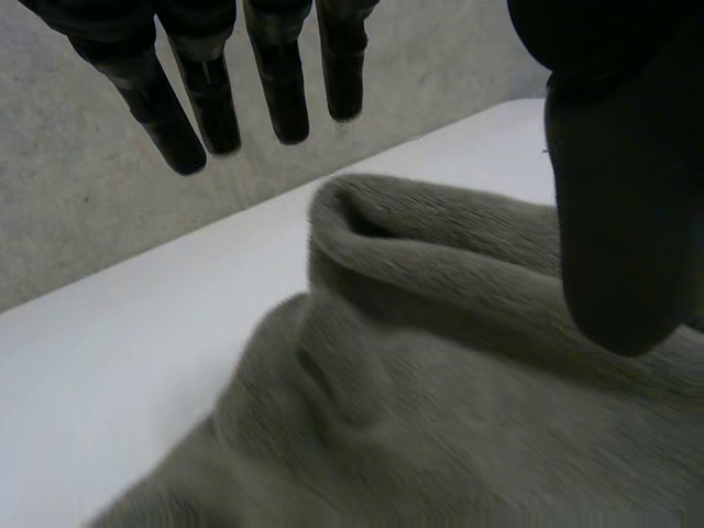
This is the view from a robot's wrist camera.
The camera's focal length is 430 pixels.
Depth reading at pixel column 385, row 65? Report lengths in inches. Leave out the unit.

30.8

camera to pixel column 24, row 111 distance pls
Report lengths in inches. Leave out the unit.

21.0

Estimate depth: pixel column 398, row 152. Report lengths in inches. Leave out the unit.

31.6

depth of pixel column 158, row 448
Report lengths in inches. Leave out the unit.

11.7

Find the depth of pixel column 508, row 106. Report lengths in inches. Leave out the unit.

35.8

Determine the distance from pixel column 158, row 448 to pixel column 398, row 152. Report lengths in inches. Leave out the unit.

25.4

